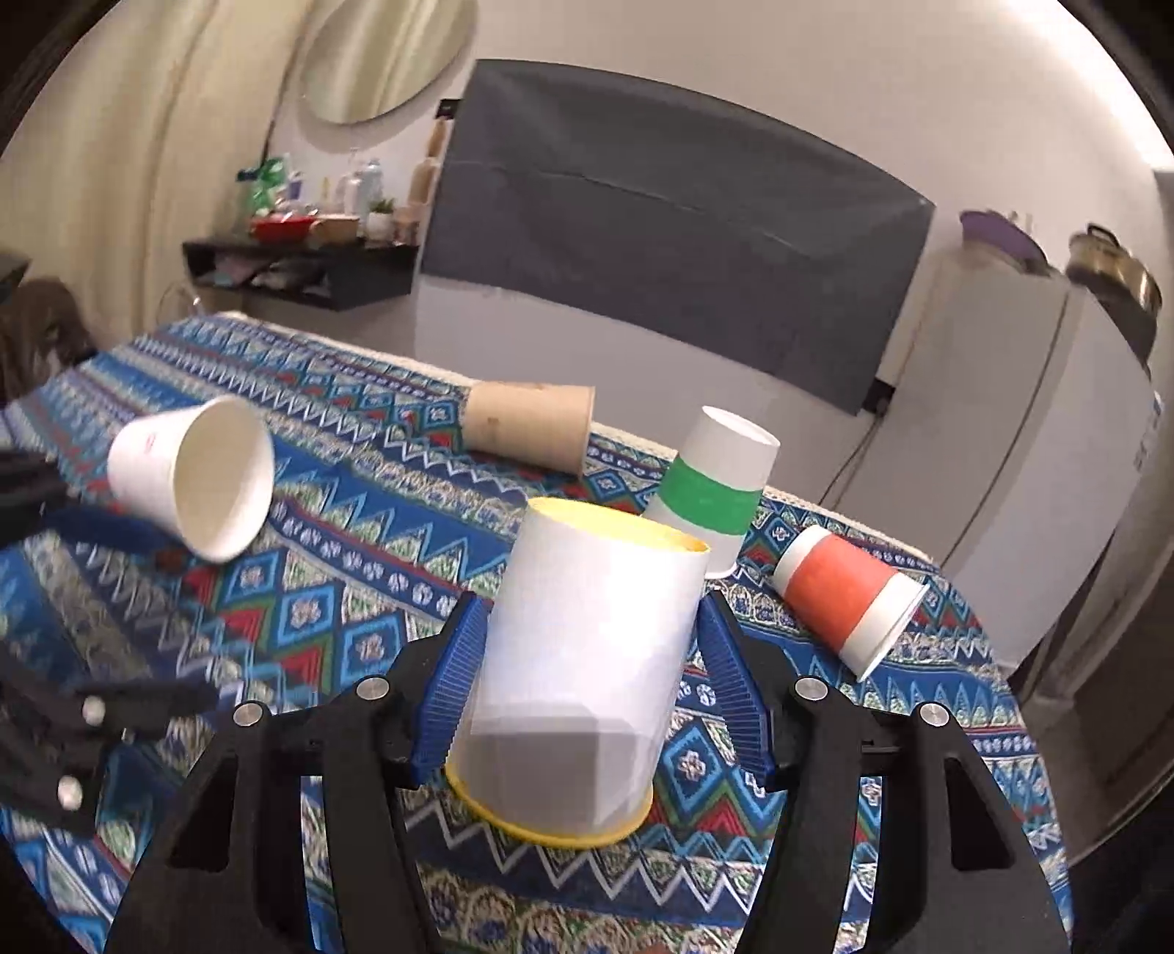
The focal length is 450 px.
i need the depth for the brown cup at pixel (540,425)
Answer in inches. 11.8
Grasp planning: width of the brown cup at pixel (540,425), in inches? 2.2
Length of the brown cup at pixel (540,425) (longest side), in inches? 3.5
